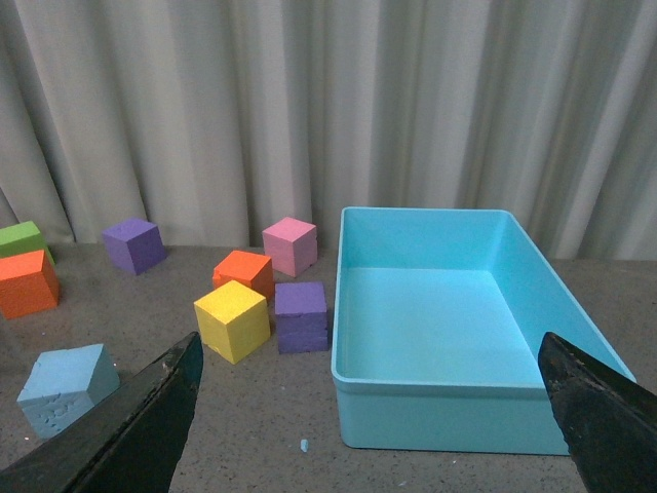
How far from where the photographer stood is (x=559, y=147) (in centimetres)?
64.0

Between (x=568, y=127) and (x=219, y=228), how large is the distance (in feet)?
1.912

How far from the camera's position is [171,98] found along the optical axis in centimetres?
59.4

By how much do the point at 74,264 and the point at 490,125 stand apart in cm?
70.8

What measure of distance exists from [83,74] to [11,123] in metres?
0.151

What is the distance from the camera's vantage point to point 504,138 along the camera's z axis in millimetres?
653

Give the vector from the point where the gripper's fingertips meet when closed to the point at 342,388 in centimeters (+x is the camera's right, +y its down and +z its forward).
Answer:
(0.3, 8.7, 22.6)

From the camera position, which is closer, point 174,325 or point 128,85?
point 174,325

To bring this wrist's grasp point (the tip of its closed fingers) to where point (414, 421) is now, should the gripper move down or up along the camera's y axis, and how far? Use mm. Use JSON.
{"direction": "down", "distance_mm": 121}

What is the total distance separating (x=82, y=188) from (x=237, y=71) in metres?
0.314

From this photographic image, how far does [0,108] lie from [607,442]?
785mm

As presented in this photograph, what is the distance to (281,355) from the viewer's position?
479 millimetres

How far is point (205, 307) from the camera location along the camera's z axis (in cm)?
45.7

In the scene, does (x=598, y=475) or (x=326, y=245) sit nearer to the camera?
(x=598, y=475)

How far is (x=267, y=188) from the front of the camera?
0.677 m

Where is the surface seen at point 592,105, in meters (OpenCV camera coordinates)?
(0.394, -0.219, 0.605)

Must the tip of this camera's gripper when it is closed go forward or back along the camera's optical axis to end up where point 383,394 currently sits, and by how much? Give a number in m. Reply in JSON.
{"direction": "forward", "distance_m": 0.225}

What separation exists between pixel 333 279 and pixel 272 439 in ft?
0.915

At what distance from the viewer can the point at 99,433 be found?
2.59 inches

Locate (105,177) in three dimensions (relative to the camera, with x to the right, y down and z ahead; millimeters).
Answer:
(-358, -119, 650)

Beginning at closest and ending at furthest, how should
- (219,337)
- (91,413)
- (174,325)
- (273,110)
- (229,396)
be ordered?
(91,413) < (229,396) < (219,337) < (174,325) < (273,110)

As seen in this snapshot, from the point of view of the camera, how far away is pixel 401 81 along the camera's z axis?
0.611m

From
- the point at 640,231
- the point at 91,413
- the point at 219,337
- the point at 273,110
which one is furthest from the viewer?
the point at 640,231

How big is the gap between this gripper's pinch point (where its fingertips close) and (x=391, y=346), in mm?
405

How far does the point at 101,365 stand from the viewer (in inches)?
15.76

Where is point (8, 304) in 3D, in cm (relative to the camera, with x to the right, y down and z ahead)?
(-42.5, 7.0, 53.7)
